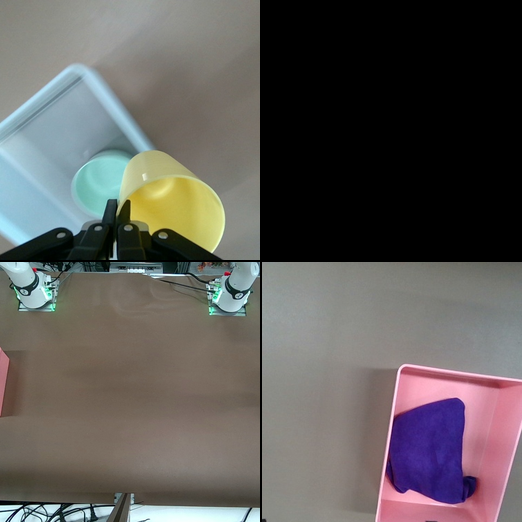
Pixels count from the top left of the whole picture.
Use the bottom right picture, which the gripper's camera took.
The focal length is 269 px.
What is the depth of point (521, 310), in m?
0.529
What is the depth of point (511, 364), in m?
0.554
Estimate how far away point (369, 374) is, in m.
0.559
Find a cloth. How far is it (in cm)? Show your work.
Pixel: (431, 452)
Opposite edges: (419, 406), (435, 501)
Span in pixels = sqrt((435 - 419)**2 + (501 - 406)**2) = 96 px
Physical span ~ 21.0 cm
Depth = focal length * physical span / span in pixels = 269 * 21.0 / 96 = 58.8 cm
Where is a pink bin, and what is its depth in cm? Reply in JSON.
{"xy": [505, 449], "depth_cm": 52.0}
